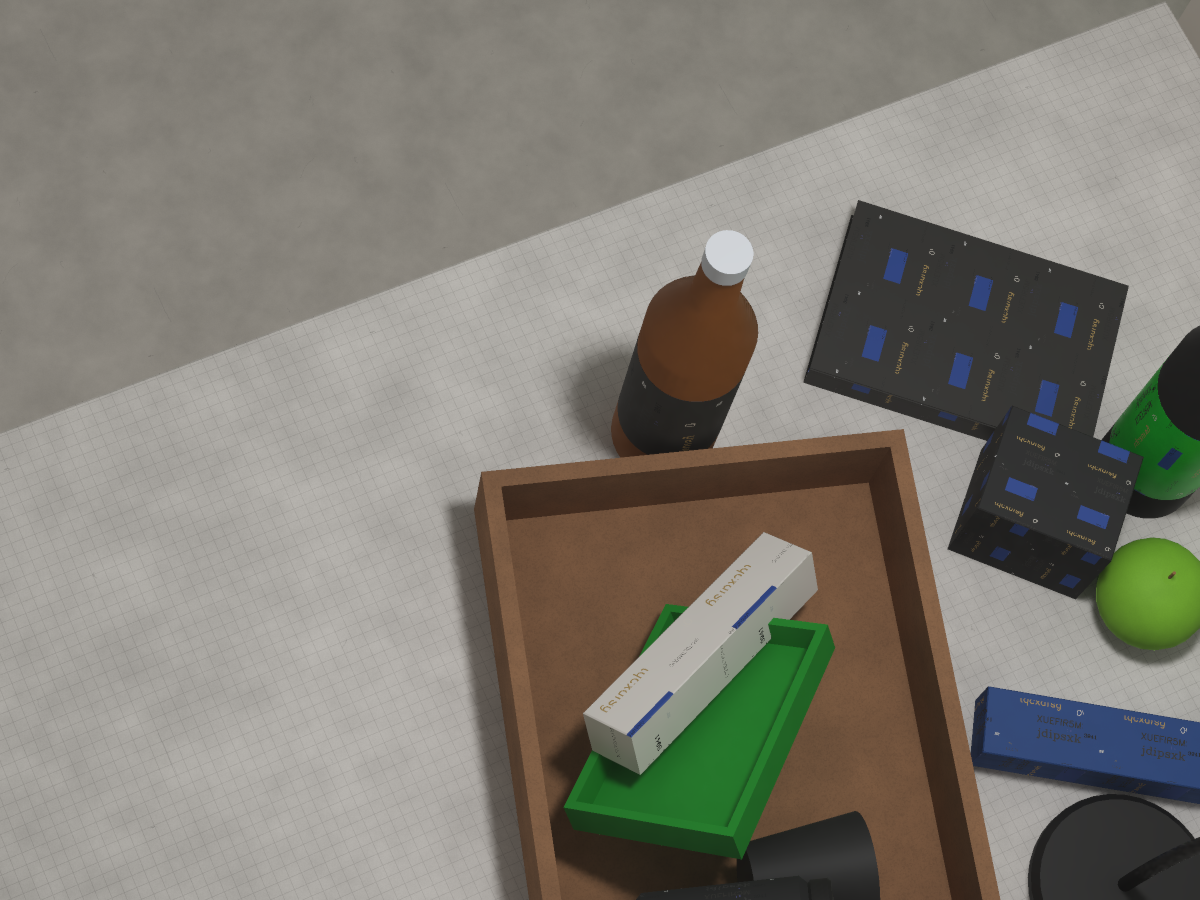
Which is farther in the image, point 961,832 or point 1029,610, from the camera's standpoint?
point 1029,610

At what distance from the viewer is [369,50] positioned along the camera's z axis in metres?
2.707

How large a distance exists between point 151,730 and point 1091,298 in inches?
29.77

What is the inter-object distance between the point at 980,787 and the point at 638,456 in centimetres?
33.3

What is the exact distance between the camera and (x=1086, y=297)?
1.899 meters

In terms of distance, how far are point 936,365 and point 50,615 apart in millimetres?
658

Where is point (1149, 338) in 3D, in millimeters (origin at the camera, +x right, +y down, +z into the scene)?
(415, -84, 1922)

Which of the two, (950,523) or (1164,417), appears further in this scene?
(950,523)

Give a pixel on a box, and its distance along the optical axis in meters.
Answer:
(700, 653), 1.694 meters

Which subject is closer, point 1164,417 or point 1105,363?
point 1164,417

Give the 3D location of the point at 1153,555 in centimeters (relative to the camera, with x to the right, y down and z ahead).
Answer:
(38.7, 7.4, 178.1)

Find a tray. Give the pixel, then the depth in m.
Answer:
(712, 753), 1.694 m

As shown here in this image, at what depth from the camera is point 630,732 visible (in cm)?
165.1

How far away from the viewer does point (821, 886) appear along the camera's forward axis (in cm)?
161.2

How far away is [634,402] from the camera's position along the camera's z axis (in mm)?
1749

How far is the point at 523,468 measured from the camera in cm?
174.6

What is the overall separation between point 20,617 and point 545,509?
14.56 inches

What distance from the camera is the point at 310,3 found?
2.720 m

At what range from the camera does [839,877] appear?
1.664m
